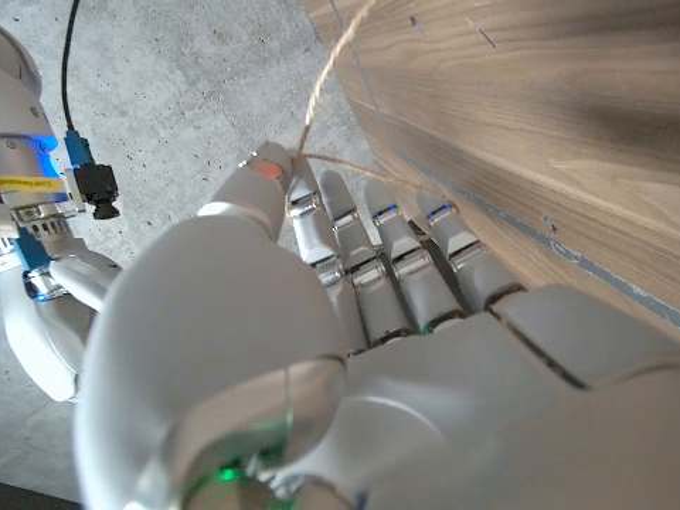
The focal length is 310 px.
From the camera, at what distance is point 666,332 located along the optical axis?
0.24 metres

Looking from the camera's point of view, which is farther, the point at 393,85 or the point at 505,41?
the point at 393,85

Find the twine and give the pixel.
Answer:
(325, 71)

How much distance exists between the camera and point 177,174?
802 mm

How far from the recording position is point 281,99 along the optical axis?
2.584ft

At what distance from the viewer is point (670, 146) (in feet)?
0.55

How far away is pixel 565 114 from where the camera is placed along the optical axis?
0.728 feet

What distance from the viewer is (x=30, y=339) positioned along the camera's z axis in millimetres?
234

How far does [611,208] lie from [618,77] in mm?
93

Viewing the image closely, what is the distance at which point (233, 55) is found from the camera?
0.72 meters

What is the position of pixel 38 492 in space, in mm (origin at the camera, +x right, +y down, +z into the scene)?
(-1047, 763, 1132)

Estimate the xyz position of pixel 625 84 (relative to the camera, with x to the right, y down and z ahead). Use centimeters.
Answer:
(16.3, -8.9, 17.4)

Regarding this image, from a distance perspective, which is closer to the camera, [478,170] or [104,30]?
[478,170]

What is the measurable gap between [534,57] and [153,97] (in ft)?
2.50

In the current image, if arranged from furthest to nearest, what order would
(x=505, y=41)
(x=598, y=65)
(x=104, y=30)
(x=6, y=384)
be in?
(x=6, y=384)
(x=104, y=30)
(x=505, y=41)
(x=598, y=65)

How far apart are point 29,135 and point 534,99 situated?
38.5 cm

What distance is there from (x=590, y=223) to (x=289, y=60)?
714 millimetres

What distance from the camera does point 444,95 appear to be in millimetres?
365
